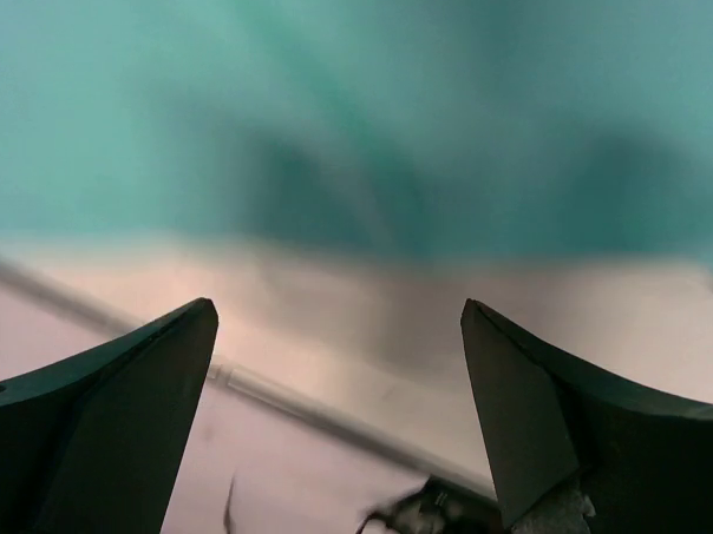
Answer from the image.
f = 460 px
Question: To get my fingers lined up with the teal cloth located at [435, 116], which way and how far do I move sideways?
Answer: right 0.026 m

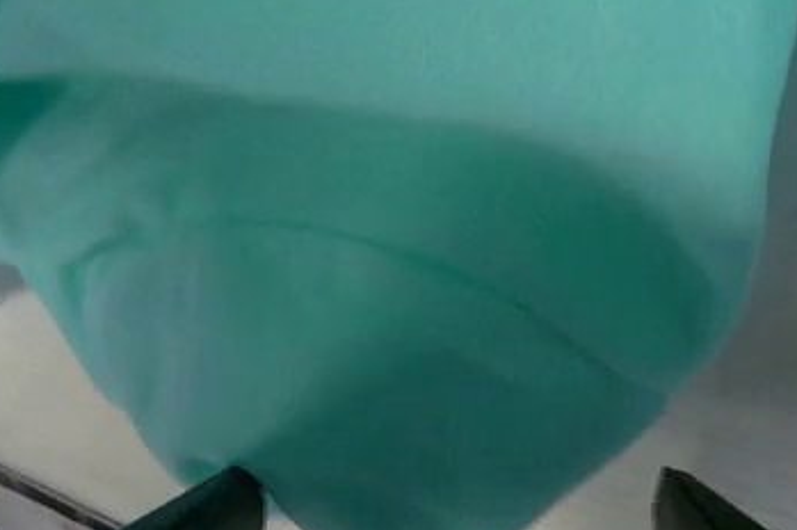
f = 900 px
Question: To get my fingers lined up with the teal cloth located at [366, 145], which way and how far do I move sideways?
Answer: left 0.014 m

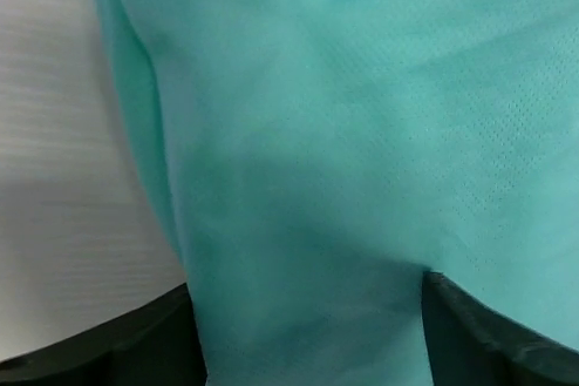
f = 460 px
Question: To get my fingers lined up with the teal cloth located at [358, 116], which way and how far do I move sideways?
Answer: right 0.012 m

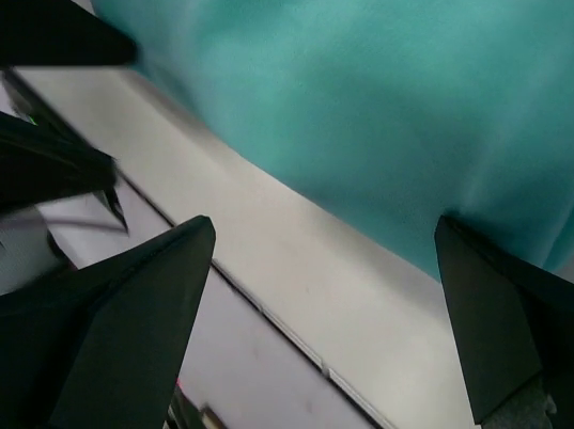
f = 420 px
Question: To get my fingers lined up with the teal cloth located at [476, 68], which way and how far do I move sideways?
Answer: right 0.042 m

